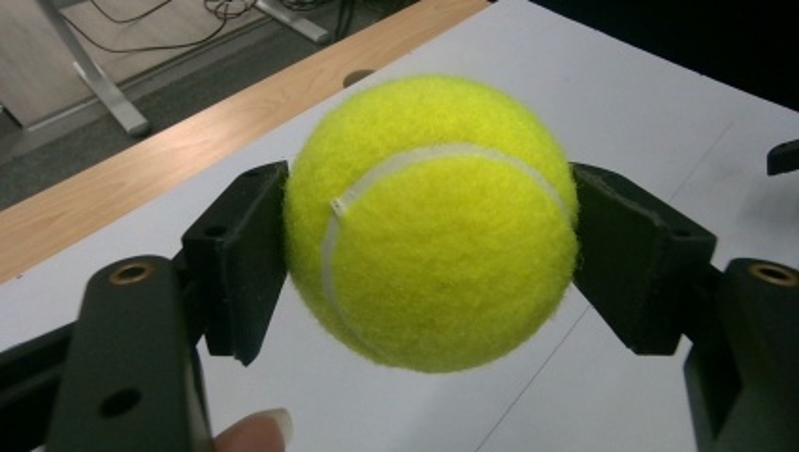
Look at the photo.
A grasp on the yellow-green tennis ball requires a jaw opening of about 6.7cm.
